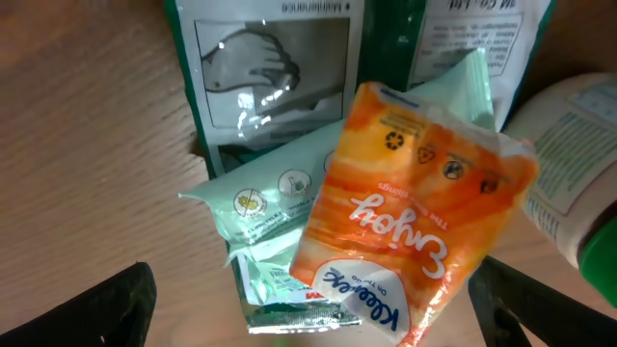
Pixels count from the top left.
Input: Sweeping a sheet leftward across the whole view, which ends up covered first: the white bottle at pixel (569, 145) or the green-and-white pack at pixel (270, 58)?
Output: the white bottle
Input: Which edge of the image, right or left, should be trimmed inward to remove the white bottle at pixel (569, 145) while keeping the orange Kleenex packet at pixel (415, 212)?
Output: right
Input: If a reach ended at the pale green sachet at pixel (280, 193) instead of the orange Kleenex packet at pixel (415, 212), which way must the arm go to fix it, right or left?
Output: right
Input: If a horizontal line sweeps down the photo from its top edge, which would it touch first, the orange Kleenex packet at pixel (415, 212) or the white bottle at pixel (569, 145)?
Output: the white bottle
